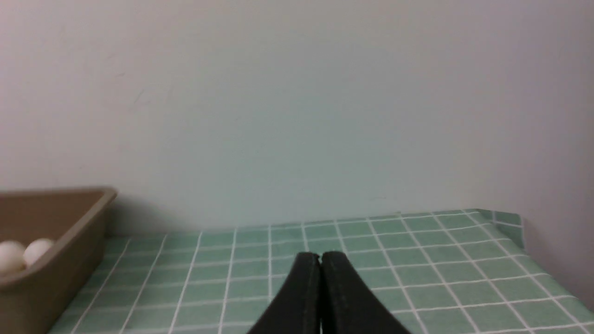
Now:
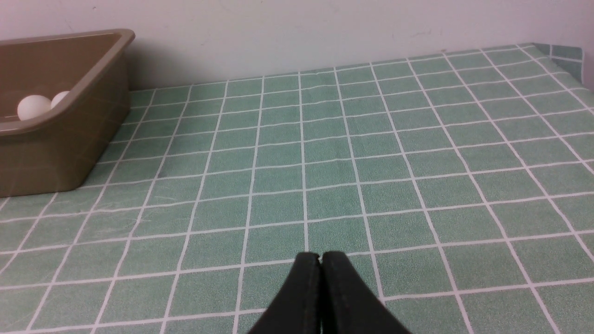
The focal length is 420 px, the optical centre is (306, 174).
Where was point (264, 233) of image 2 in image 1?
out of view
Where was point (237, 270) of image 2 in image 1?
out of view
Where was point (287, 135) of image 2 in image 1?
[255, 289]
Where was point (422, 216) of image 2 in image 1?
out of view
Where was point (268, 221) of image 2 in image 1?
out of view
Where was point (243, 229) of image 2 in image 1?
out of view
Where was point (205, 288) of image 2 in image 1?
out of view
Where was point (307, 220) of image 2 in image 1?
out of view
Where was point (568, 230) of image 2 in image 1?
out of view
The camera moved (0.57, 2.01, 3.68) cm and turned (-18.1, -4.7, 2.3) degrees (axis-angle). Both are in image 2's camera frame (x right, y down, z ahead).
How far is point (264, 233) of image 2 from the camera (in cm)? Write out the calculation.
Match in image 1: out of view, so can't triangulate
Depth by eye ≈ 33.6 cm
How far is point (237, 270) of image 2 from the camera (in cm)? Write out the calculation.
Match in image 1: out of view, so can't triangulate
Depth by eye ≈ 30.9 cm
